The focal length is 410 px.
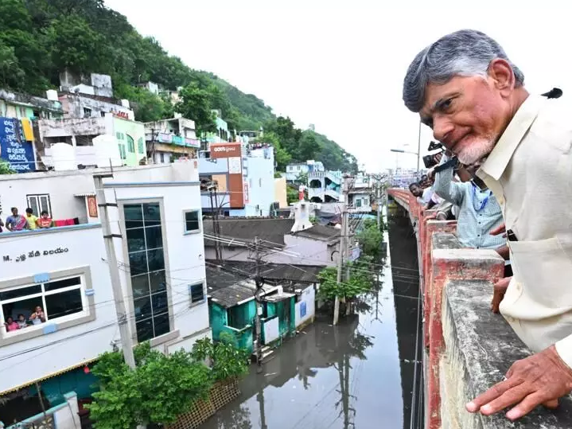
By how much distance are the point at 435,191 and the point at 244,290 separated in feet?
40.8

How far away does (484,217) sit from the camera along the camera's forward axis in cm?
473

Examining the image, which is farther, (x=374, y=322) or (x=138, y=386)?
(x=374, y=322)

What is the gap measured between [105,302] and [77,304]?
0.73 m

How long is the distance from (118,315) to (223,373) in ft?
12.9

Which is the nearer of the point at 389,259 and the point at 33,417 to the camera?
the point at 33,417

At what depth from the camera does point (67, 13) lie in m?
40.1

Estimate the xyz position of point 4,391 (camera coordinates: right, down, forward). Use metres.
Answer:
(-6.57, 4.17, 9.07)

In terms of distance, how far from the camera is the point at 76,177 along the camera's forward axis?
1183 centimetres

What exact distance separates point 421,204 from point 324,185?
36489 millimetres

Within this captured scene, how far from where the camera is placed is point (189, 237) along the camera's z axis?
13096 mm

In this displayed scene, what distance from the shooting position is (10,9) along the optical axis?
3274cm

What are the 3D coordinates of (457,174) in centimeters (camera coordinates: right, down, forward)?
(160, -35, 391)

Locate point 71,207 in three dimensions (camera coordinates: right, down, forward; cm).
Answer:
(-617, -13, 1178)

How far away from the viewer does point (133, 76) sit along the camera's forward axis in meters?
45.3

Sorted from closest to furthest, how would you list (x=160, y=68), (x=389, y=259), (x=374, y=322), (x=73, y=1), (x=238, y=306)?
1. (x=238, y=306)
2. (x=374, y=322)
3. (x=389, y=259)
4. (x=73, y=1)
5. (x=160, y=68)

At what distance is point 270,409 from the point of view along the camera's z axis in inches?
535

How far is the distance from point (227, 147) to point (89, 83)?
1265 cm

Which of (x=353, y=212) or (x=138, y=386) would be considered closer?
(x=138, y=386)

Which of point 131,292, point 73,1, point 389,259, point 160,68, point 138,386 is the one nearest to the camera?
point 138,386

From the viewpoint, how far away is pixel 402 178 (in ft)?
216

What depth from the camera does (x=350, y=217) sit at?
31.0m

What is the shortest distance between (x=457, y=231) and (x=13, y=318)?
9.74 m
